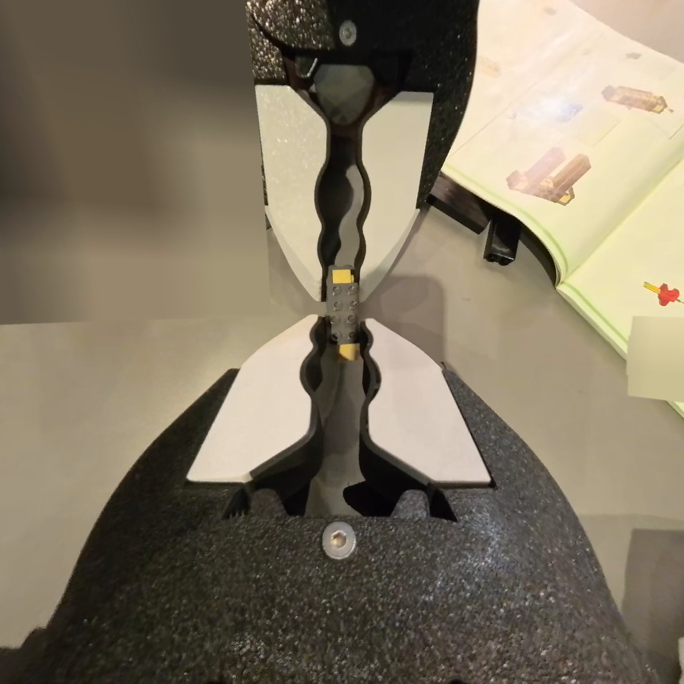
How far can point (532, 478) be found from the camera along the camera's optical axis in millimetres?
63

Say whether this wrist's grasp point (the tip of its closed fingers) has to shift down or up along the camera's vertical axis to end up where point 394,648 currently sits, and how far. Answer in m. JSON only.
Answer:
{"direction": "down", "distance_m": 0.051}

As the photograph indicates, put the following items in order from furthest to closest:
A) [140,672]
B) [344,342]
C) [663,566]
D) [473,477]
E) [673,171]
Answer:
1. [673,171]
2. [663,566]
3. [344,342]
4. [473,477]
5. [140,672]

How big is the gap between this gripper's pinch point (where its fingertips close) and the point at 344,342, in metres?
0.011

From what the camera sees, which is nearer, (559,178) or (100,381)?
(100,381)

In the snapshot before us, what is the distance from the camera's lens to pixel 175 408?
6.01 inches

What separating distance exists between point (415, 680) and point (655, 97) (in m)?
0.319

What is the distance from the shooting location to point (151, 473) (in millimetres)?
63

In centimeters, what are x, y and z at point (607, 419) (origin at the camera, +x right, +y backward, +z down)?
(15.8, -17.1, 4.6)

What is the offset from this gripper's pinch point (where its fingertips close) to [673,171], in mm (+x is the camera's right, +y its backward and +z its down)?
(225, -52, -107)

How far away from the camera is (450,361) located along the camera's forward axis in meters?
0.169

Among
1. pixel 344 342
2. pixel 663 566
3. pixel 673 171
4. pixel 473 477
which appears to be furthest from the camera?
pixel 673 171

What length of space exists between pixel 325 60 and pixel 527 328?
16.8 cm

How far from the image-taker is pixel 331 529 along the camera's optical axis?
51 mm

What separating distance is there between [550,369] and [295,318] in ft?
0.510

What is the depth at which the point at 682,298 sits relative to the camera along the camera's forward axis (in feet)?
0.599

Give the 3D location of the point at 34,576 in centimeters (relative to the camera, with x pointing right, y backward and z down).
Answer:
(-14.7, -13.7, 11.1)

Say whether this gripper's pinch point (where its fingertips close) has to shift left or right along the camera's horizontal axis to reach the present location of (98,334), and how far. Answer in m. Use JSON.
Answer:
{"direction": "left", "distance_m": 0.131}

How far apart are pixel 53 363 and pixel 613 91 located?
1.241 ft

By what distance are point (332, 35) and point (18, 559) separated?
0.259 meters

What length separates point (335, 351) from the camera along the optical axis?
164mm

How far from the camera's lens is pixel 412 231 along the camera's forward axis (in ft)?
0.585

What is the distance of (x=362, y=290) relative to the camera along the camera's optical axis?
0.153 metres

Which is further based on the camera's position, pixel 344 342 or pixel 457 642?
pixel 344 342

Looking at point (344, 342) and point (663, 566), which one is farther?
point (663, 566)

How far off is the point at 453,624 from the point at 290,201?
0.139m

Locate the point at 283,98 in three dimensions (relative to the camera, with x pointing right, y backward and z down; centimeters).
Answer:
(-2.2, -10.7, -9.1)
